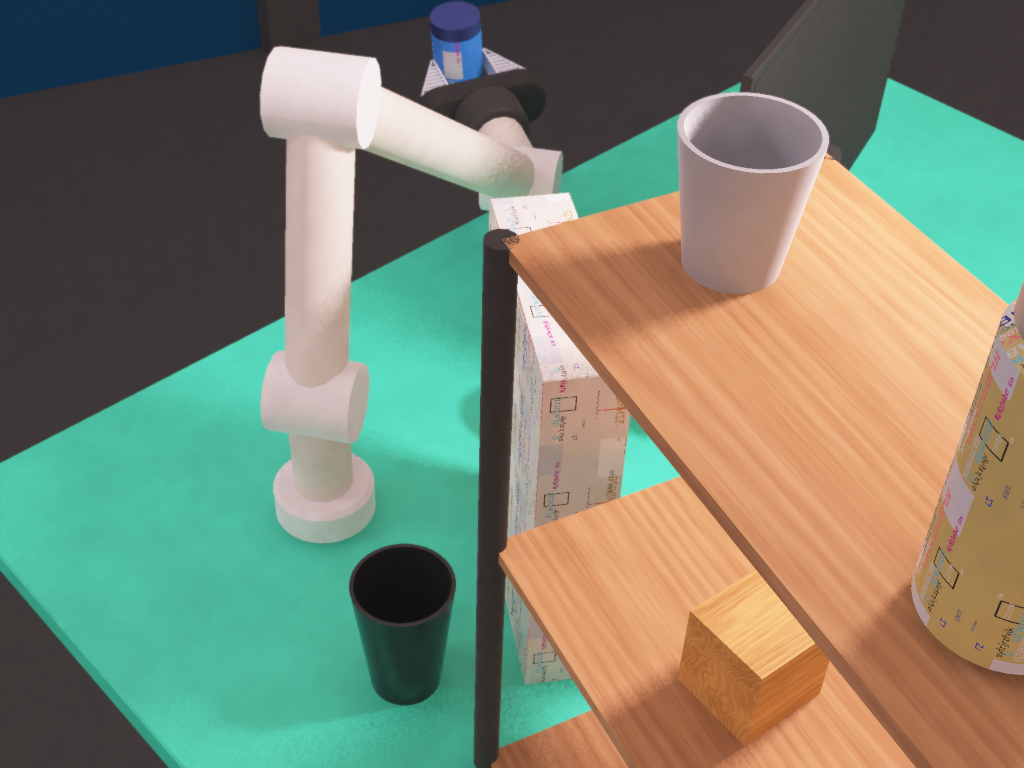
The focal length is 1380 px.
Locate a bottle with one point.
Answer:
(457, 41)

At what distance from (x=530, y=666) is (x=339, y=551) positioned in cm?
20.5

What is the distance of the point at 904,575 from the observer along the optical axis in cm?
53.6

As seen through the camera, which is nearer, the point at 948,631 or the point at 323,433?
the point at 948,631

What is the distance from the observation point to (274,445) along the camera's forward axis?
4.056 feet

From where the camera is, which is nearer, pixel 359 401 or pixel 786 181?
pixel 786 181

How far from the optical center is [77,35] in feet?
11.182

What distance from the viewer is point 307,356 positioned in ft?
3.450

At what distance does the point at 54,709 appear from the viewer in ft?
6.934

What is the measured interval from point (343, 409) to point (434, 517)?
0.539 feet

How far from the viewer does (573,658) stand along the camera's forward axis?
782 millimetres

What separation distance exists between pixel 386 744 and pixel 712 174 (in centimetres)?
56.3

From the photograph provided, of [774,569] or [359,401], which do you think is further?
[359,401]

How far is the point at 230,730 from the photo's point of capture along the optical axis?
101.6 centimetres

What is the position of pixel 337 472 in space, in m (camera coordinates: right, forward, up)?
(-0.142, 1.124, -0.072)

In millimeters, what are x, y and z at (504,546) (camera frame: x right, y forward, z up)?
(-5, 838, -99)

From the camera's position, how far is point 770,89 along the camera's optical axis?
3.399ft

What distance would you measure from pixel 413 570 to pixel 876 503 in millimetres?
517
